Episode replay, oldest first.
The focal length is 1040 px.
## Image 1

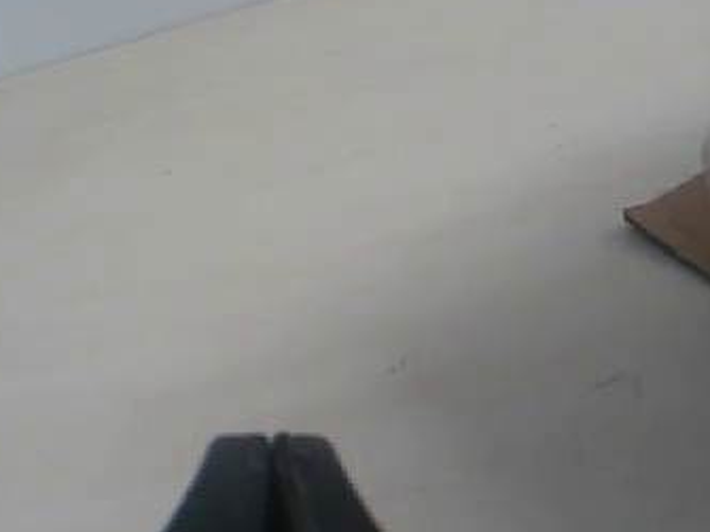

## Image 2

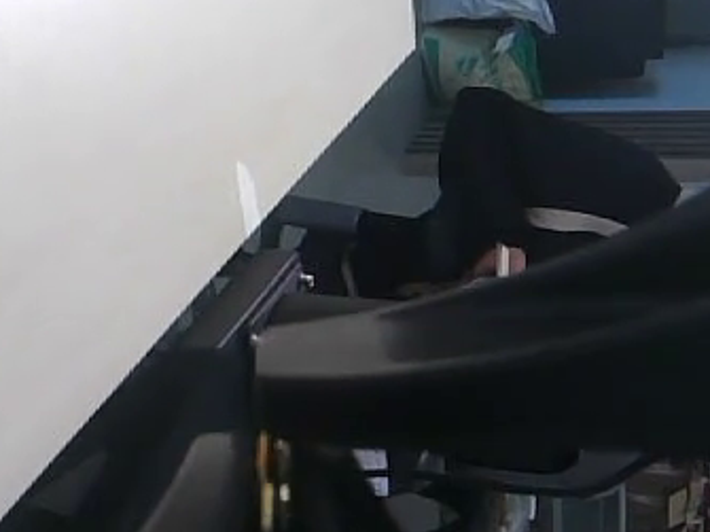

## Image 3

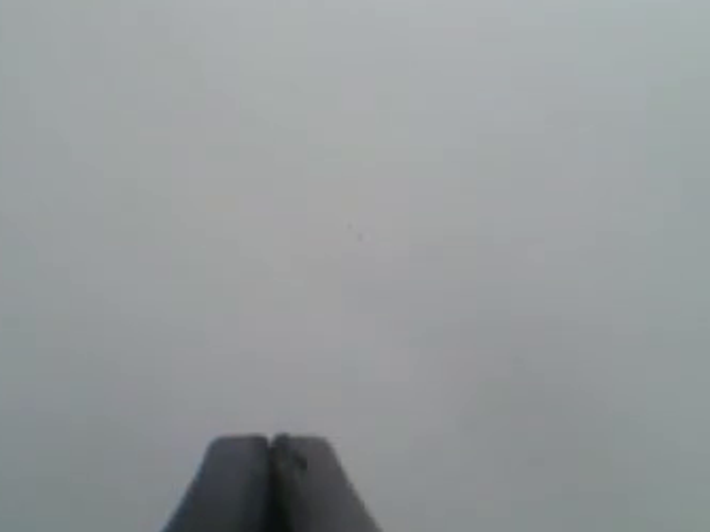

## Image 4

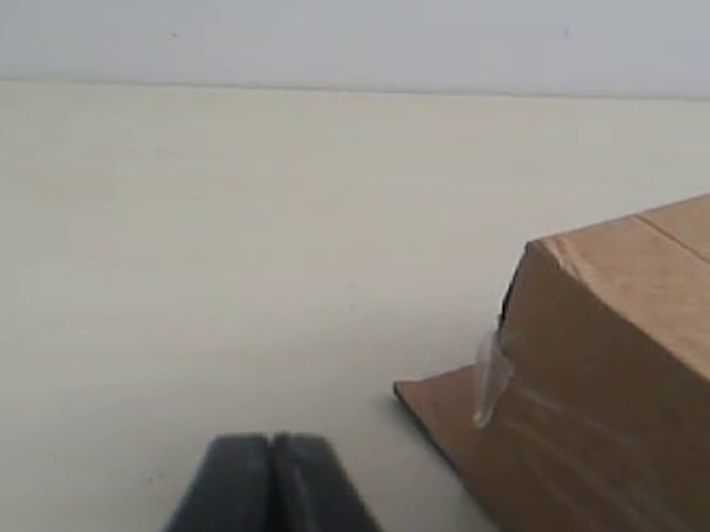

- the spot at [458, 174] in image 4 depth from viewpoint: 590 mm
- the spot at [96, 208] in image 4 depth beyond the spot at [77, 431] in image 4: 136 mm
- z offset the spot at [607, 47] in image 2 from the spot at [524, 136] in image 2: 2061 mm
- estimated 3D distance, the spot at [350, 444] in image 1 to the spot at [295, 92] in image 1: 254 mm
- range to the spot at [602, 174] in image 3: 962 mm
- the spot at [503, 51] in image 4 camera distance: 681 mm
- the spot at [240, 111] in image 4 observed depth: 637 mm
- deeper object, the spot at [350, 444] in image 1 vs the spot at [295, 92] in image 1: the spot at [295, 92] in image 1
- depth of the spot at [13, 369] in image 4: 412 mm
